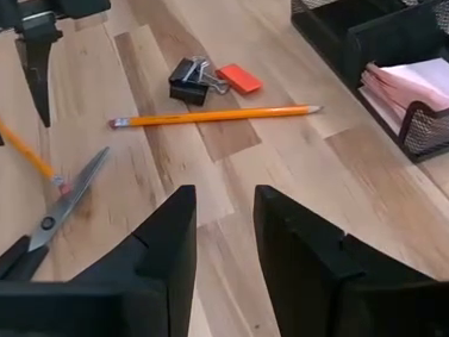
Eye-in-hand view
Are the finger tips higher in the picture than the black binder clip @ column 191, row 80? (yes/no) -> no
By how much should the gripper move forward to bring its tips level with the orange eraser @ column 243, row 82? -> ~0.256 m
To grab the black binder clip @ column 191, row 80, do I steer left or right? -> left
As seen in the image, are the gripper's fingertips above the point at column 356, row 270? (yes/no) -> yes
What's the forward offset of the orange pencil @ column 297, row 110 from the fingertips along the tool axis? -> ~0.218 m
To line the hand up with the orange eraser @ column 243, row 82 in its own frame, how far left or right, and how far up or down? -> 0.033 m to the right / 0.025 m down
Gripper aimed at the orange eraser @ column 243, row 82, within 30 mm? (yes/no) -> no
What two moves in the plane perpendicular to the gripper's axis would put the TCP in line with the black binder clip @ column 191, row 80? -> 0.015 m to the left / 0.026 m down
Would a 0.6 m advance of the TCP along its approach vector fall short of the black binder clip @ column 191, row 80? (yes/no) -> no
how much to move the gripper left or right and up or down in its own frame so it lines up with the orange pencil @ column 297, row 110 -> 0.074 m to the right / 0.040 m down
